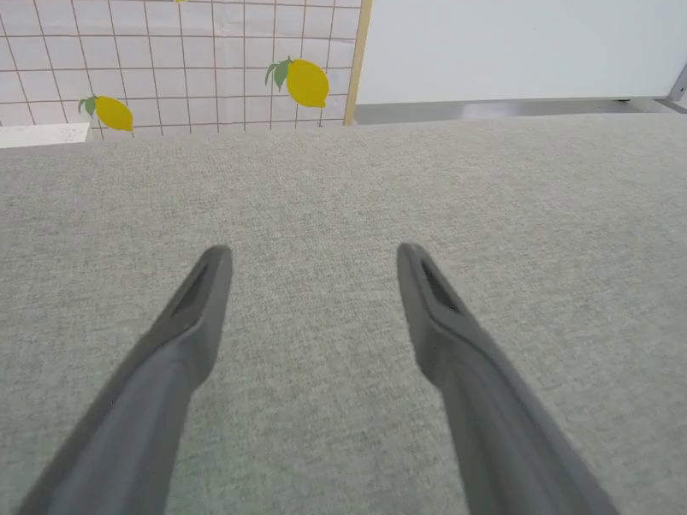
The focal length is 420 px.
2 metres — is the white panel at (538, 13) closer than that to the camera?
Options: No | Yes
Yes
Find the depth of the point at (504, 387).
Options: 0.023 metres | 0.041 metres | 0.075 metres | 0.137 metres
0.075 metres
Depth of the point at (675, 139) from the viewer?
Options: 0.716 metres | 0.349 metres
0.349 metres
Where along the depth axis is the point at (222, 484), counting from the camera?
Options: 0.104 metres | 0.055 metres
0.104 metres
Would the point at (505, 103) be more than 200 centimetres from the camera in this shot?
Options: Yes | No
No
